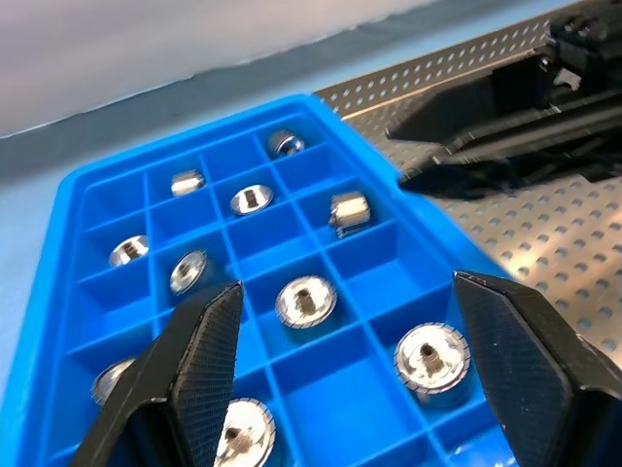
The distance from the camera to the point at 444,161 is 12.9cm.
The distance from the camera to the point at 349,333 is 19.0cm.
The distance from the camera to the point at 417,104 is 19.3cm.
The distance from the camera to the point at 426,125 is 19.7cm.
The distance from the camera to the point at 596,251 is 24.1cm.
The distance from the camera to the point at 486,85 is 17.5cm.
Relative to the camera, the point at 478,134 sits at a depth of 12.7cm.
